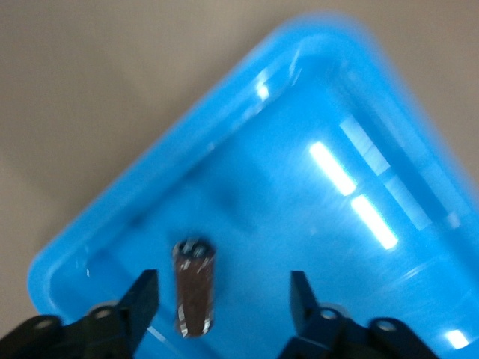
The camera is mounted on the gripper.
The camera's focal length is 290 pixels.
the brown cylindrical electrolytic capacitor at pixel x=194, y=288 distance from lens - 18.5 centimetres.
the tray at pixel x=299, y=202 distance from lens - 19.4 centimetres.
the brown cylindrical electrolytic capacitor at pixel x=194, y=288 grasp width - 2.4 centimetres.
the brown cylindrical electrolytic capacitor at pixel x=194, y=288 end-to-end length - 6.7 centimetres.
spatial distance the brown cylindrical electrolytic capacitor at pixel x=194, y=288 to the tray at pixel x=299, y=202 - 8.8 centimetres.
